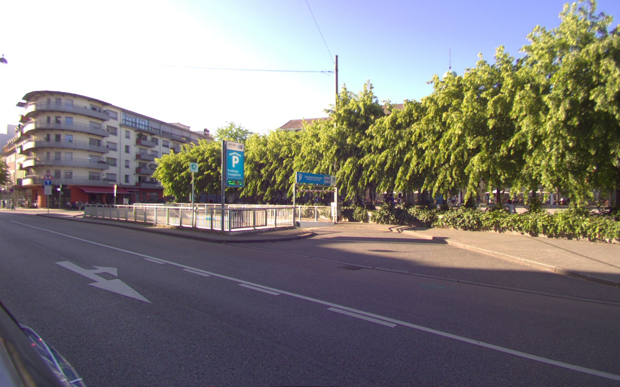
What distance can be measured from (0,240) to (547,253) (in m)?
18.2

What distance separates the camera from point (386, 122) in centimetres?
1736

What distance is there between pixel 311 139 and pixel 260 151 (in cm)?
794

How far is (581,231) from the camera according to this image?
1096 cm

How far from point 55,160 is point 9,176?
1906cm

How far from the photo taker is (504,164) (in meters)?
12.6

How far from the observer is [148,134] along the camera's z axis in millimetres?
66359

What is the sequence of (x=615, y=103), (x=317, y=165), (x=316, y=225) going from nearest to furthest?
(x=615, y=103), (x=316, y=225), (x=317, y=165)

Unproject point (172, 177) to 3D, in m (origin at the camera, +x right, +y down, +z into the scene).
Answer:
(-14.60, -1.55, 35.36)

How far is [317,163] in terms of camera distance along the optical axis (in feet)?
74.1

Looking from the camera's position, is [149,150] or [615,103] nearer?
[615,103]

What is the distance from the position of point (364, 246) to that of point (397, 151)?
23.8 ft

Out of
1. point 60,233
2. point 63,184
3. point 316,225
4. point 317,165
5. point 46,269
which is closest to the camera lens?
point 46,269

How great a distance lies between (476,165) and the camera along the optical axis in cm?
1371

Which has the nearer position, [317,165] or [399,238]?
[399,238]

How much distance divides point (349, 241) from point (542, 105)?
814 centimetres

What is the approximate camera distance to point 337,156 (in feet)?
64.7

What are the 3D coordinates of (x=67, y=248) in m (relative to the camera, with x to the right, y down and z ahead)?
(-7.41, 1.71, 10.05)

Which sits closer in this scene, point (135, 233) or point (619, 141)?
point (619, 141)

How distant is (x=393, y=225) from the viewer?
57.9 ft

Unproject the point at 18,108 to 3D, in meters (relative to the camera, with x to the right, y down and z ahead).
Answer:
(-51.78, -14.80, 58.14)

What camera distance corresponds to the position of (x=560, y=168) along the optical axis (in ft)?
36.7

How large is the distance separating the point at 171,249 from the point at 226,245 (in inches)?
77.0
